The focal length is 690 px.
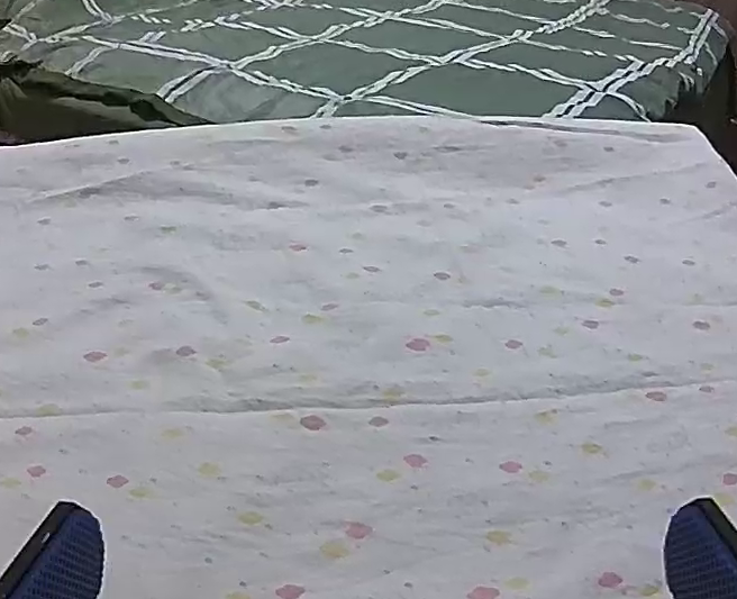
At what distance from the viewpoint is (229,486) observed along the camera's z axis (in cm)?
27.5

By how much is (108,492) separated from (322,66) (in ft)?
3.861

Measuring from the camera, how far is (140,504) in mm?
265

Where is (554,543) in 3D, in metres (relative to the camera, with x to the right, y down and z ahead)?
(0.073, 0.096, 0.253)

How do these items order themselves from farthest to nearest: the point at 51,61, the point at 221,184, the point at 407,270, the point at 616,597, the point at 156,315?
the point at 51,61 > the point at 221,184 > the point at 407,270 > the point at 156,315 > the point at 616,597

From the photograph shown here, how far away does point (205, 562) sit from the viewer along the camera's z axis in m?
0.243

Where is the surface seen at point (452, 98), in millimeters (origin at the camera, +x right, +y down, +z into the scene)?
(140, -339, 1126)

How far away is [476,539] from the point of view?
0.255 m

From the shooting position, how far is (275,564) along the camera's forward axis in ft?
0.805

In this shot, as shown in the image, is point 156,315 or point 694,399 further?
point 156,315

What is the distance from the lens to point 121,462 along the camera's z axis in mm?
283

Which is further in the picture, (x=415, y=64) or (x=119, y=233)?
(x=415, y=64)

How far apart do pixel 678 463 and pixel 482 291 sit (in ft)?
0.497

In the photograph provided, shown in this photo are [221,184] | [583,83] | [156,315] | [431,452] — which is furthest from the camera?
[583,83]

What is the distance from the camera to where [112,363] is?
336mm

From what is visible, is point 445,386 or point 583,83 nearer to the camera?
point 445,386

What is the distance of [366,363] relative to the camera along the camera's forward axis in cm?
33.8

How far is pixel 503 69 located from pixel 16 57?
1.168 meters

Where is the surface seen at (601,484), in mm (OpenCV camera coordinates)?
(100, 79, 277)

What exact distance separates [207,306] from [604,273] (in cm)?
23.8

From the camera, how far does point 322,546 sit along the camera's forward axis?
0.828 feet

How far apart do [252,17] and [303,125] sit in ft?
4.314

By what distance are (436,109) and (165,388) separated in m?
0.851
